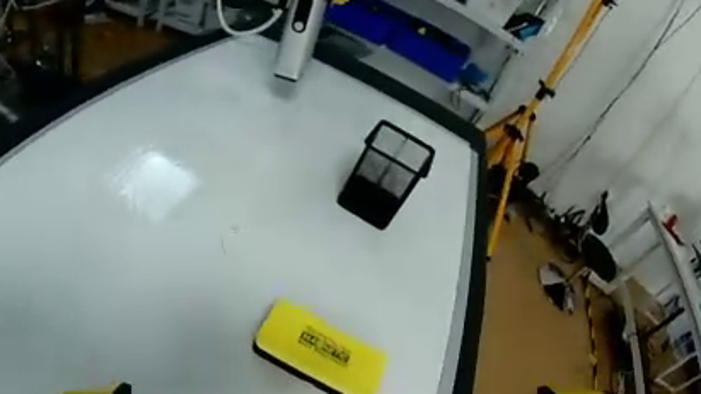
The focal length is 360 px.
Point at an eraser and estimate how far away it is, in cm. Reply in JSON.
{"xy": [316, 347], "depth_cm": 29.2}
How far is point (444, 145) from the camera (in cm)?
67.2
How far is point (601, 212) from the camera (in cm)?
147.4
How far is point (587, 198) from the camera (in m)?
2.318
